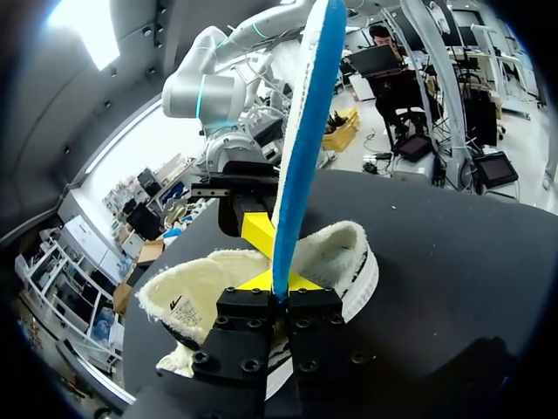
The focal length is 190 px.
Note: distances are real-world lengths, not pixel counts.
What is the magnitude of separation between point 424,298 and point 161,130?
4941mm

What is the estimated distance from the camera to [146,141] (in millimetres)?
3380

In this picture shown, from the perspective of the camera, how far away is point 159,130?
3494 millimetres

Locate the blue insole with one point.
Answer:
(301, 148)

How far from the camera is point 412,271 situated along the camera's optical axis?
5.12 inches

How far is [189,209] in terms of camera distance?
4.212ft

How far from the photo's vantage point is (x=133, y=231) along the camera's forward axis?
9.027 ft

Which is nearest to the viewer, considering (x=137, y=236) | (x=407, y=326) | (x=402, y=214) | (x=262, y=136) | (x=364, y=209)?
(x=407, y=326)

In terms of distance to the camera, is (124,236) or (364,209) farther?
(124,236)

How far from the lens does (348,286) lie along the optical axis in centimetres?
12.2

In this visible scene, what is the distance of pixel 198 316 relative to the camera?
11.7 centimetres

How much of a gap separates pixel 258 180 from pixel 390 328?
19.7cm

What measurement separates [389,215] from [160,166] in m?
4.739

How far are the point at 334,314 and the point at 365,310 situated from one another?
91 mm

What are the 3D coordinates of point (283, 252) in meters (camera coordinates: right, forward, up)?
(0.001, 0.076, -0.020)

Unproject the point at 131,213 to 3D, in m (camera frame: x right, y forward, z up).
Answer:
(-2.641, 2.467, -0.154)

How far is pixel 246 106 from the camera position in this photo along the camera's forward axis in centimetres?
124.2
